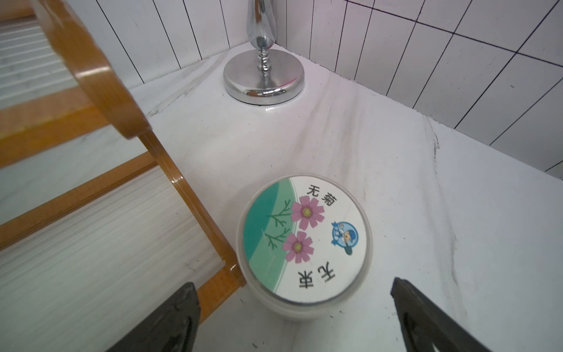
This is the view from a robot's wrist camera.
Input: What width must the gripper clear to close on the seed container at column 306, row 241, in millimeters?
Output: 78 millimeters
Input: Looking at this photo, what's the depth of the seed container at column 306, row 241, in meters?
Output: 0.112 meters
